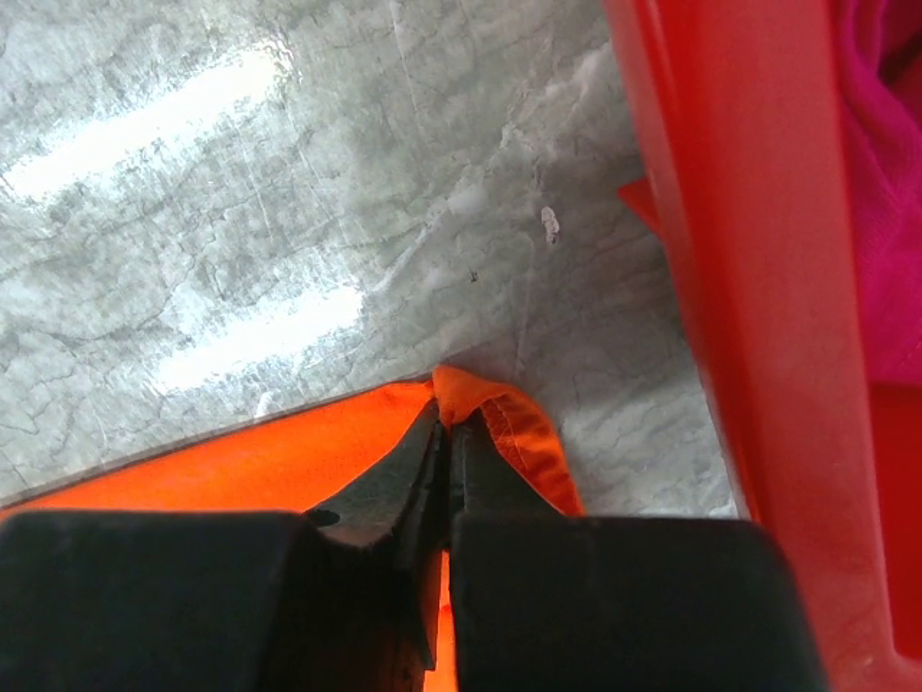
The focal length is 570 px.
Which way should I jog the tool to line it up with the orange cloth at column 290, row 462, left or right?
left
How far from the camera would you say the orange cloth is, in cm? No need to be exact. Number only.
15
